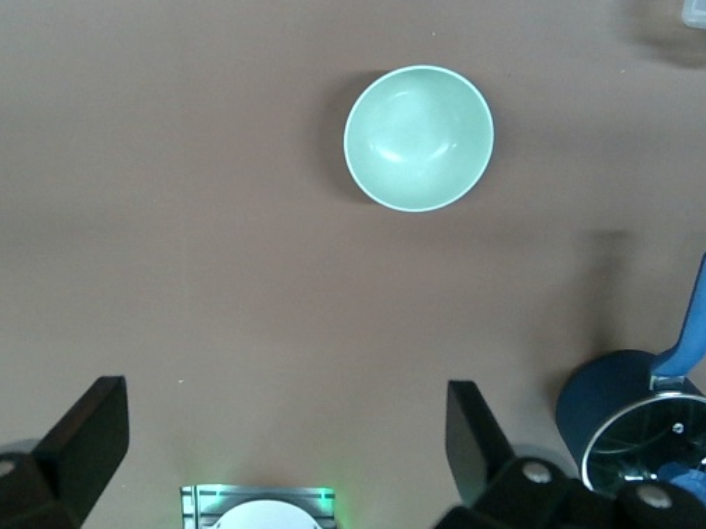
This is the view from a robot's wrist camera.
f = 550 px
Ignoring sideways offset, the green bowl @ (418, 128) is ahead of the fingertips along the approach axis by 38.5 cm.
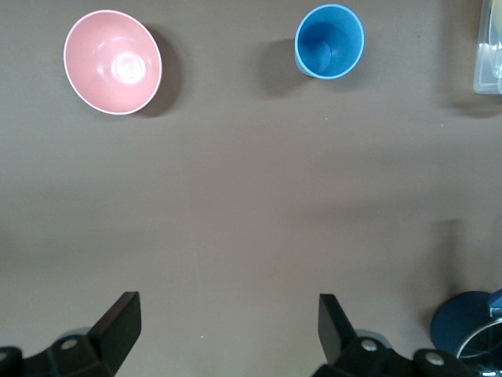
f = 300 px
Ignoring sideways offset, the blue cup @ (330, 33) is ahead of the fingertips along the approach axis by 29.3 cm.
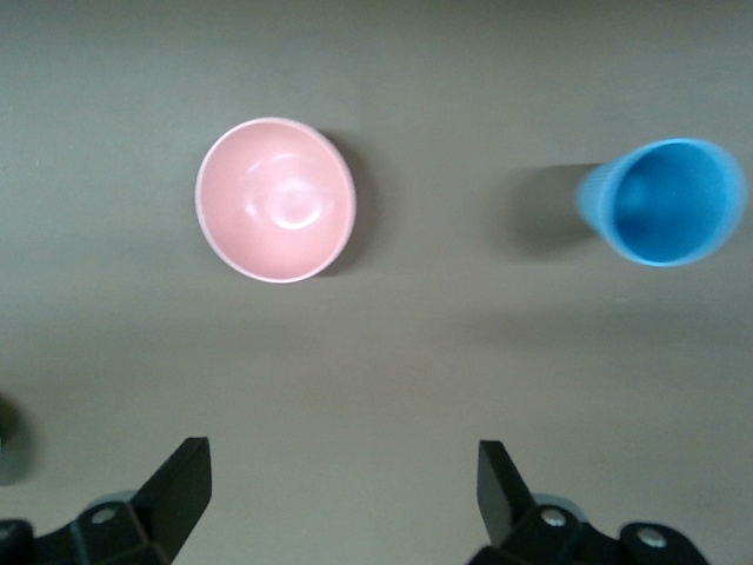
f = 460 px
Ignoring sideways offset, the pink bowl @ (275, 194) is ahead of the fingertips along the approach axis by 27.0 cm.
